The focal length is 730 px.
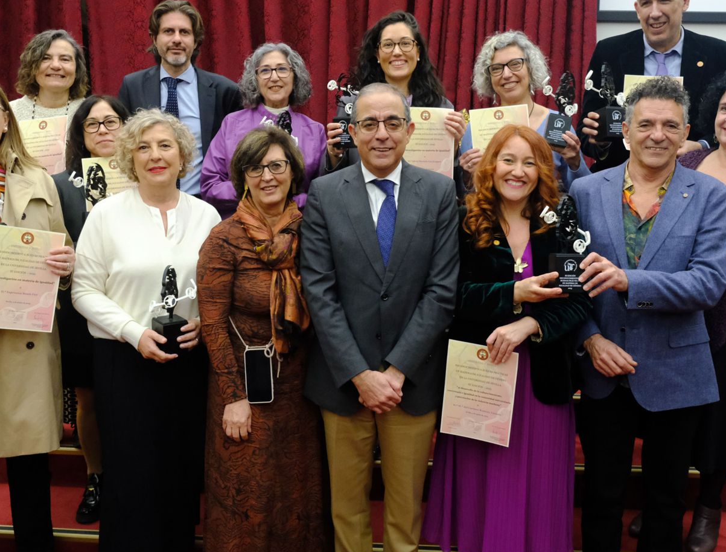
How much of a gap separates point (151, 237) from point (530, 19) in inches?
136

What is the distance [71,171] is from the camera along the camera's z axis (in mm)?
2696

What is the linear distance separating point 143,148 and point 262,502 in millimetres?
1211

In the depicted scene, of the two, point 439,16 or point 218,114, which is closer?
point 218,114

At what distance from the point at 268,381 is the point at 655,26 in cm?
229

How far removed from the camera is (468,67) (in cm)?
493

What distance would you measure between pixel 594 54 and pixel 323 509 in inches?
90.6

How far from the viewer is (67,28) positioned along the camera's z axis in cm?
502

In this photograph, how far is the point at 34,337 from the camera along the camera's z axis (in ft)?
7.69

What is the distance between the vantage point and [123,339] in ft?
7.49

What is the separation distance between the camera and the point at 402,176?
2.38 metres

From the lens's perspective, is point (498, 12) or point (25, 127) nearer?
point (25, 127)

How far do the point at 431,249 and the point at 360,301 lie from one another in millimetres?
284

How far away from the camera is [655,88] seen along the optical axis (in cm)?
233

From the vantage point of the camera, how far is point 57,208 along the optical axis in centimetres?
243

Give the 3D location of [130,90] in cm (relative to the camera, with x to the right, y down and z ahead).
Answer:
(-111, -88, 339)

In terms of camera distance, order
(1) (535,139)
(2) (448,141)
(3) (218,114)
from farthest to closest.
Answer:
(3) (218,114)
(2) (448,141)
(1) (535,139)

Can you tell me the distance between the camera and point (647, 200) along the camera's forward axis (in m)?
2.37

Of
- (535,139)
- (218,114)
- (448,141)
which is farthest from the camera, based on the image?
(218,114)

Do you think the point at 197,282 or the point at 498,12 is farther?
the point at 498,12

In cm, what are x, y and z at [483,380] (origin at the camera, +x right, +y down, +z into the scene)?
(37, 32, 227)

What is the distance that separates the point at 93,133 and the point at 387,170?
1.20 meters

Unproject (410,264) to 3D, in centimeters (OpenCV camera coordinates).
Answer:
(15, -4, 229)
